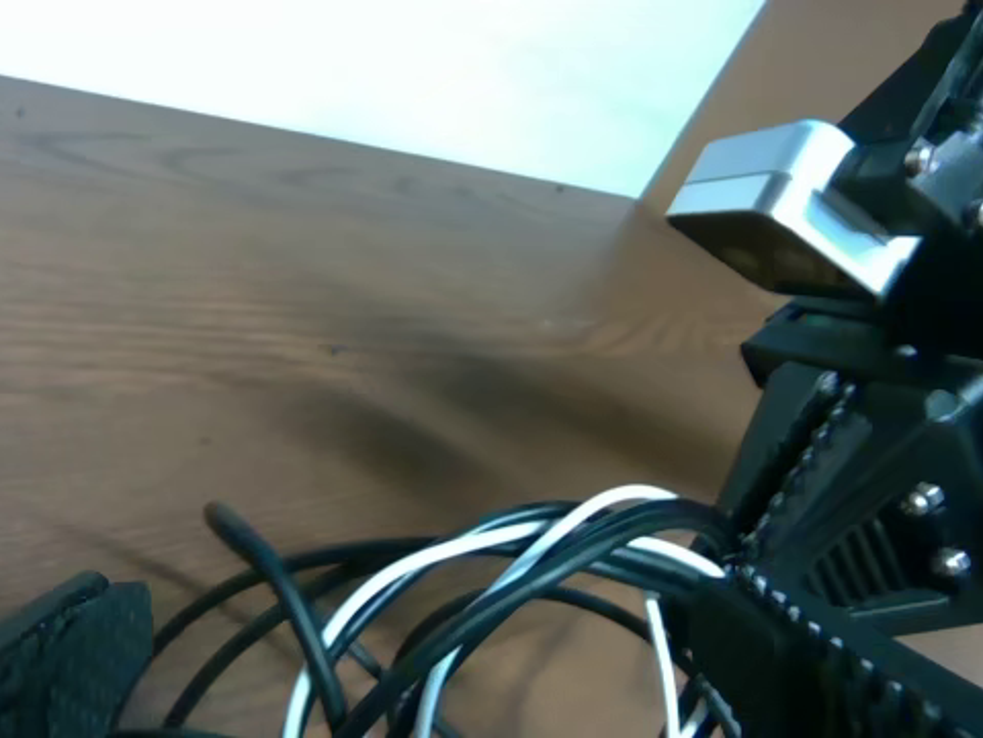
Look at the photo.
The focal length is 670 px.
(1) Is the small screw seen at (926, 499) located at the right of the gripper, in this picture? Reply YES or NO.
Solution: YES.
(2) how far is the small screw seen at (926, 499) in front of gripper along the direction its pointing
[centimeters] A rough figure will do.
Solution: Approx. 5 cm.
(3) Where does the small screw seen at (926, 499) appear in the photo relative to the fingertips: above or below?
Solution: Above.
